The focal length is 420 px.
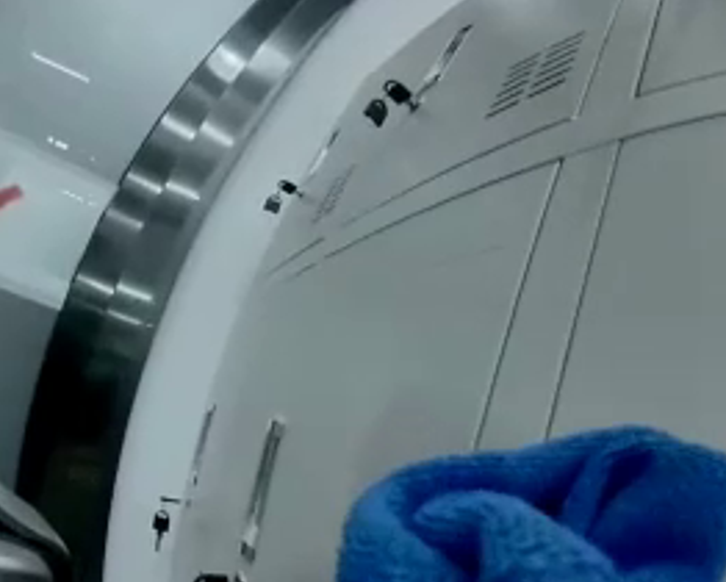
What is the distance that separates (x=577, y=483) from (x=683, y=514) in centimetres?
2.6

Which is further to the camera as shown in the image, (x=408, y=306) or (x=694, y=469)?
(x=408, y=306)

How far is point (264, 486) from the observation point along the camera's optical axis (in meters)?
0.314

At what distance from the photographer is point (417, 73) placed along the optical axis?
0.528m

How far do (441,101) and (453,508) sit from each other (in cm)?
37.9

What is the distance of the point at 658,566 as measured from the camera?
0.059 m

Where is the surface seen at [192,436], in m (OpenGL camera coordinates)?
(-0.266, -0.198, -0.650)

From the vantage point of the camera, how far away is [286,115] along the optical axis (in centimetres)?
83.1

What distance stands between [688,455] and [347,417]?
0.195m

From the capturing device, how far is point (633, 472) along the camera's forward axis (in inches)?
2.85

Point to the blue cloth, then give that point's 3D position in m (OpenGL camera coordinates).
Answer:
[547,552], at (0.028, -0.043, -0.056)

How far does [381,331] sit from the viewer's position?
9.92 inches

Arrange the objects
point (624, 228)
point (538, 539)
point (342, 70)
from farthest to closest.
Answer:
point (342, 70)
point (624, 228)
point (538, 539)

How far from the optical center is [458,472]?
89mm

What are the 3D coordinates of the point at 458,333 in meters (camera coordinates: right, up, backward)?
(0.041, -0.018, -0.187)

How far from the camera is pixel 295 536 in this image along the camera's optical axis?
9.54 inches

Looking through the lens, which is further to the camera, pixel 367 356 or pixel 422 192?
pixel 422 192

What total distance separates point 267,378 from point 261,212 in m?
0.420
